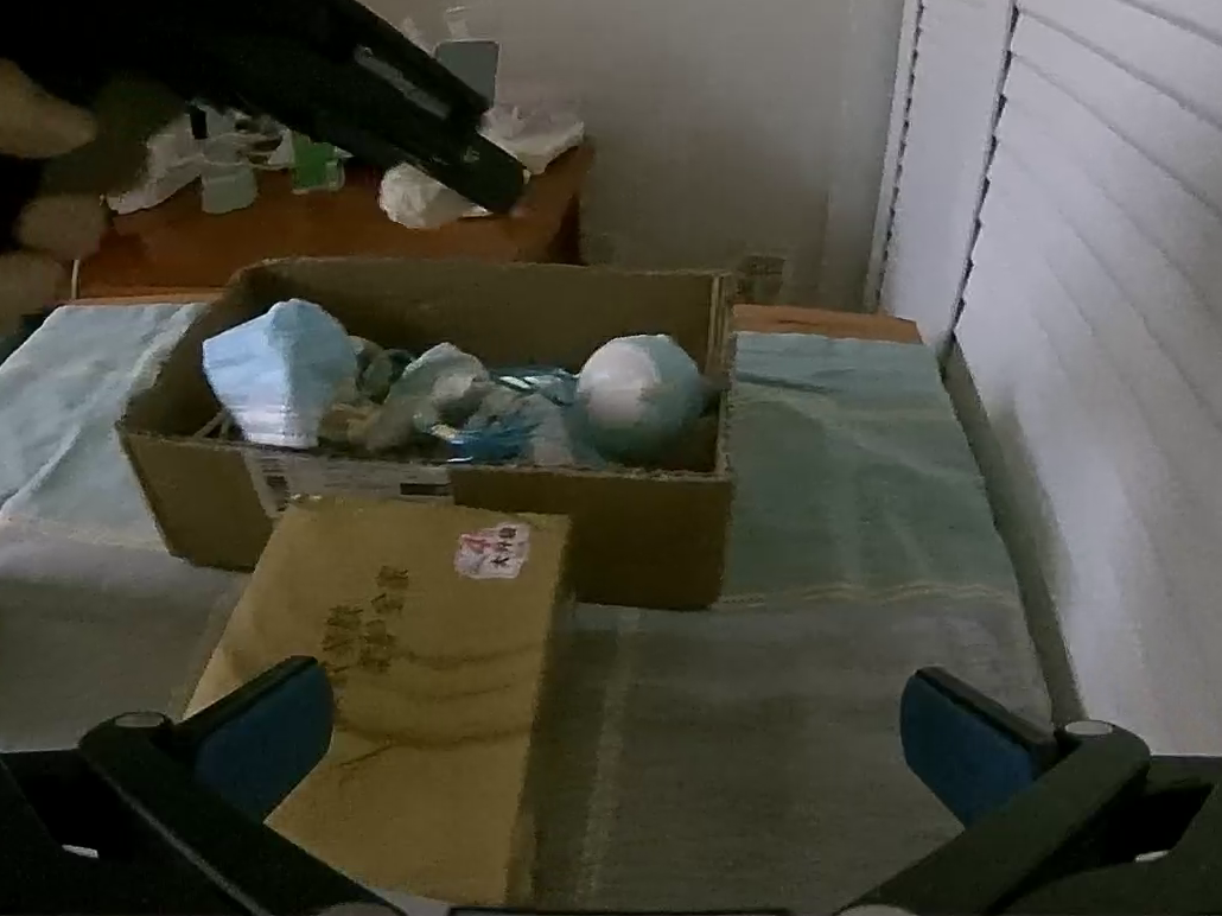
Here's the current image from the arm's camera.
- If the picture were rotated 90 degrees to the left, would the crumpled pale-blue face mask sit above or below the blue-and-white plush ball?
= below
- In a horizontally flipped copy of this image, which side of the yellow packet at [412, 672] would the blue-and-white plush ball be on, right or left?
= left
- If paint floods the photo upward from the bottom, does the crumpled pale-blue face mask stay clear of it longer than the yellow packet at [412, 672]?
= yes
- If the camera panned right, would the crumpled pale-blue face mask's distance from the centre of the view grow?
= yes
